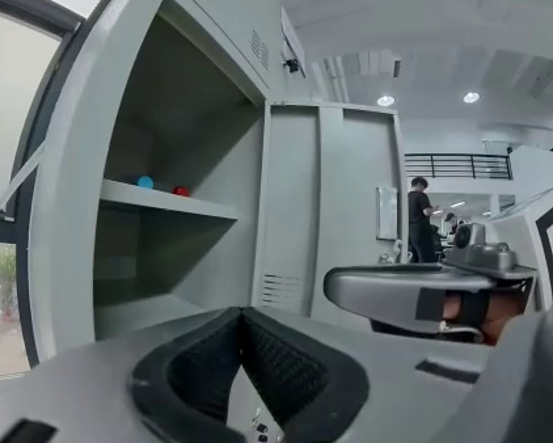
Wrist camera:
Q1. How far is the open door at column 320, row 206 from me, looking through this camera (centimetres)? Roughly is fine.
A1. around 33 cm

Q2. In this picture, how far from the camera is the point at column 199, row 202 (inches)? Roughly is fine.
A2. around 11 in

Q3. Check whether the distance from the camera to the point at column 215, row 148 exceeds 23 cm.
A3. yes

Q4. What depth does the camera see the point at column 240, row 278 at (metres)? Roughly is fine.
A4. around 0.35 m

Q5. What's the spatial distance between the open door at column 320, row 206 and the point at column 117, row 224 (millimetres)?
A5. around 515 mm

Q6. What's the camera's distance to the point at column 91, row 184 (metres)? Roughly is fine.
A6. around 0.09 m

